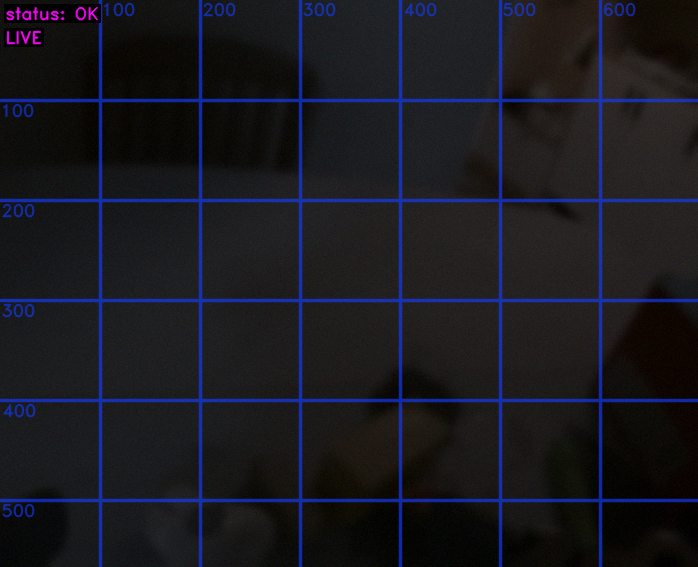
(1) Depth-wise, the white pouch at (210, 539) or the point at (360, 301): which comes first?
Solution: the white pouch at (210, 539)
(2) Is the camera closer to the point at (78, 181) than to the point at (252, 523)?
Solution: nope
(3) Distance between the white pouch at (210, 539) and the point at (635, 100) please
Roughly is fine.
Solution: 101 inches
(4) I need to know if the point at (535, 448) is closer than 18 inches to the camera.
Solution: yep
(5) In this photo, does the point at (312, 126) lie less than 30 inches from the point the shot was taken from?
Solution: nope
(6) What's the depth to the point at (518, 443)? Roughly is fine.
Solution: 13 inches
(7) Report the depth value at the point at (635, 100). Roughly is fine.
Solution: 85 inches
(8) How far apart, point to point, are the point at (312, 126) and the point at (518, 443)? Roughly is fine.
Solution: 42 inches
